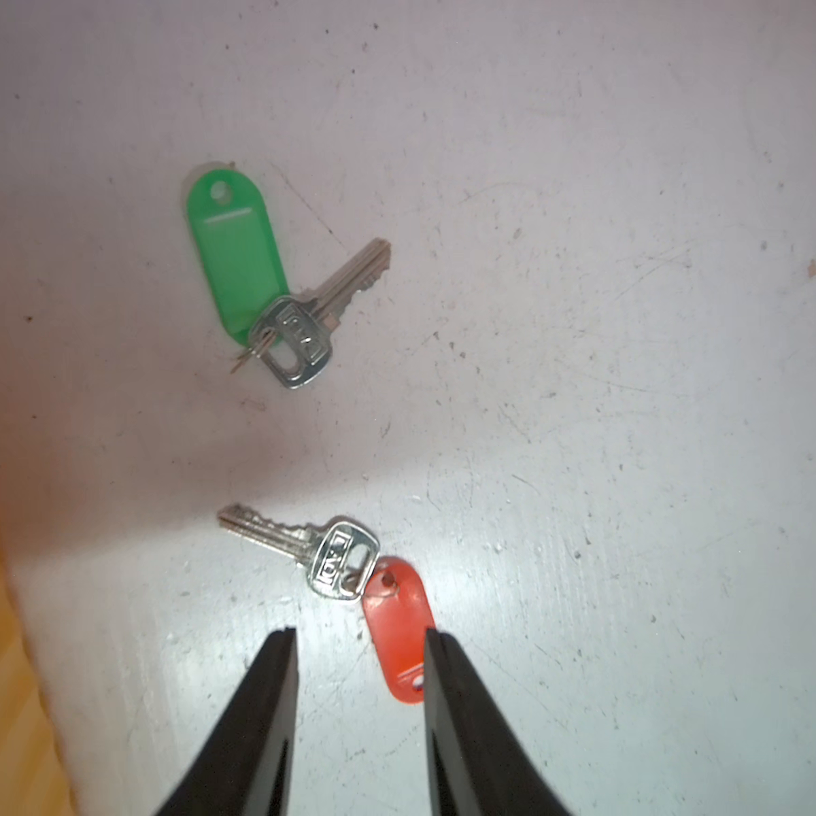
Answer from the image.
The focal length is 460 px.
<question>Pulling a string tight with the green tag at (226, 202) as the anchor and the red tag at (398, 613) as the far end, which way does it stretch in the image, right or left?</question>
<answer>Right.</answer>
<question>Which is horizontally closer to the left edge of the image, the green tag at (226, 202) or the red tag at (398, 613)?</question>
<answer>The green tag.</answer>
